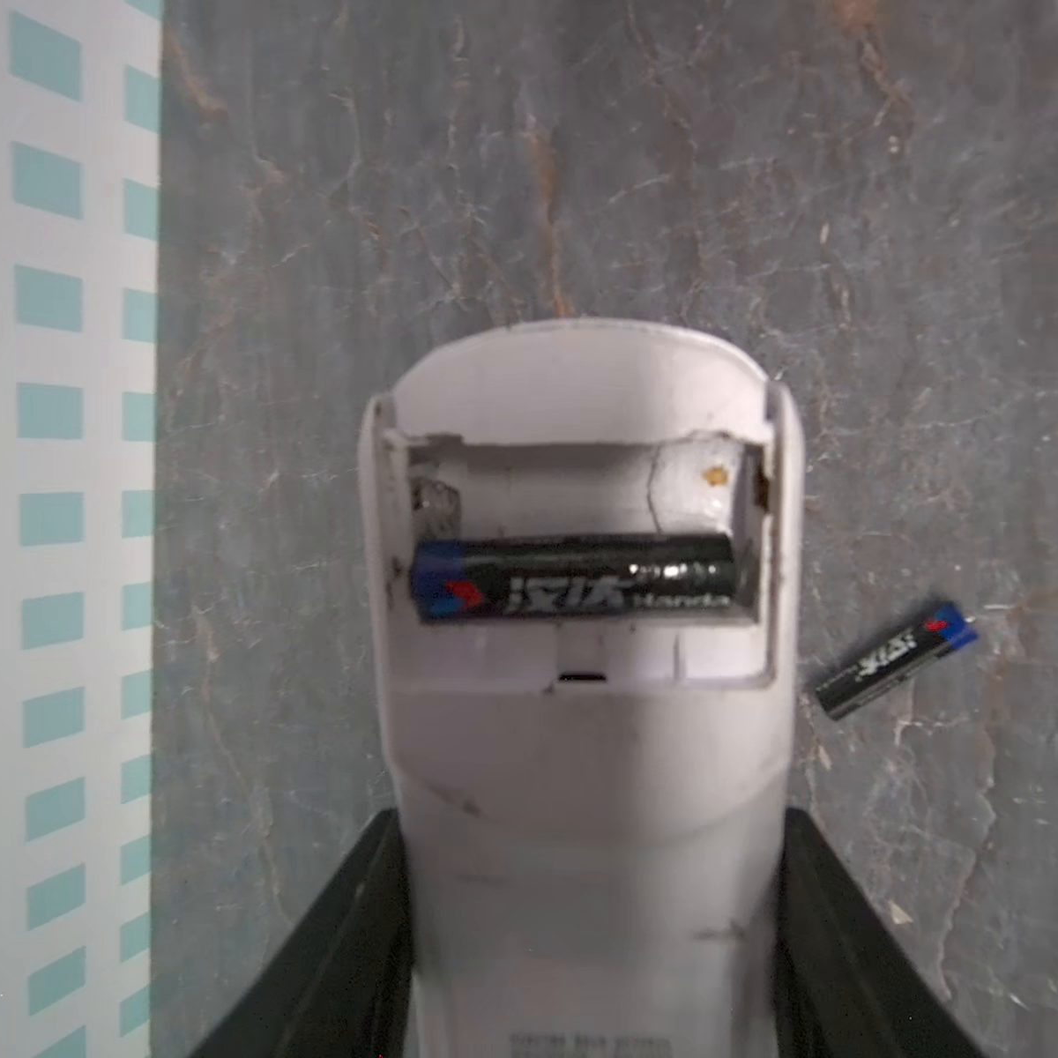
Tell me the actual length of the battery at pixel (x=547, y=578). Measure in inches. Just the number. 1.8
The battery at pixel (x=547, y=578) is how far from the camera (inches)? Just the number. 3.1
